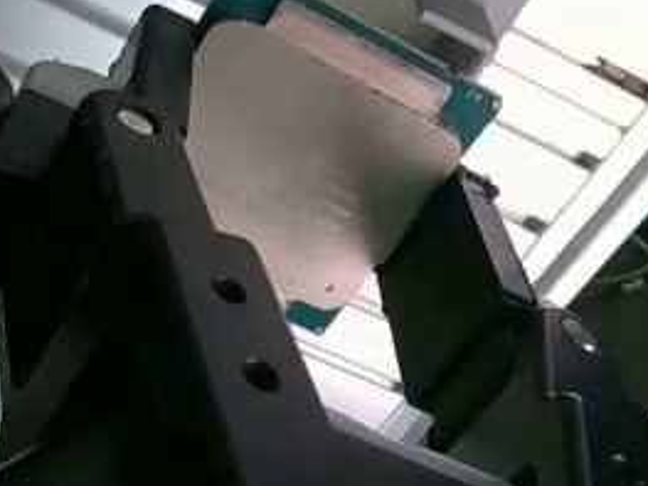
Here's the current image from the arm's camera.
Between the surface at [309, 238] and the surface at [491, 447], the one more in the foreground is the surface at [491, 447].
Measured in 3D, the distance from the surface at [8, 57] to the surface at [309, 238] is 30.2 cm.
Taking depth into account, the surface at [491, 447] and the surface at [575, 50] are 33.5 cm apart.
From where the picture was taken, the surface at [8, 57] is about 41.1 cm away.
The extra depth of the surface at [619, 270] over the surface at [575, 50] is 108.1 cm.
